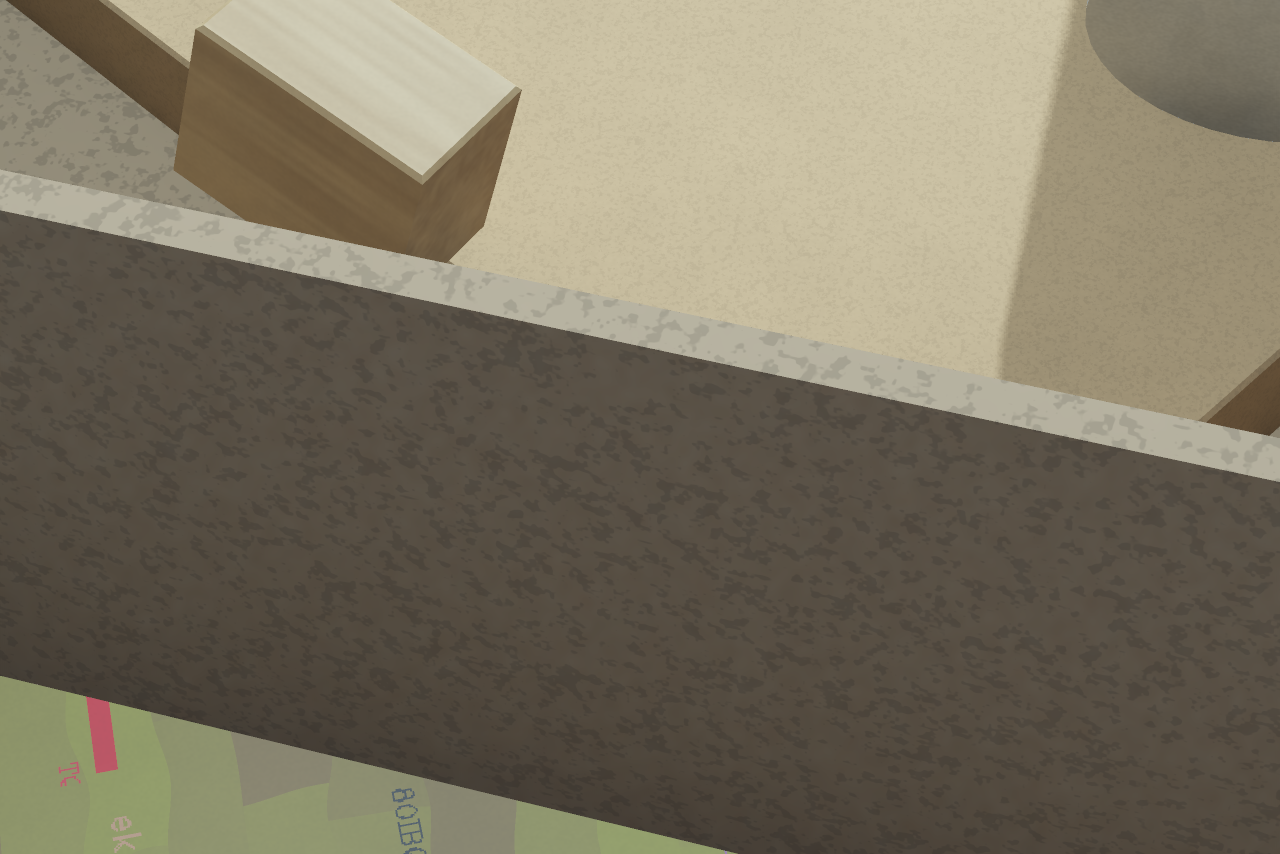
Which of the point at (895,37) and the point at (637,434) is the camera farther from? The point at (895,37) is the more distant one.
The point at (331,261) and the point at (732,315): which of them is farther from the lens? I'd go with the point at (732,315).
In this picture, how far from the camera is the block at (344,124)? Maybe 52cm.
What margin of depth does the point at (827,106) have over the point at (540,418)? by 14cm
what is distance between the block at (344,124) and the point at (331,261) That's roughly 8cm.
Camera-to-point at (917,304) range? It's roughly 56cm from the lens.
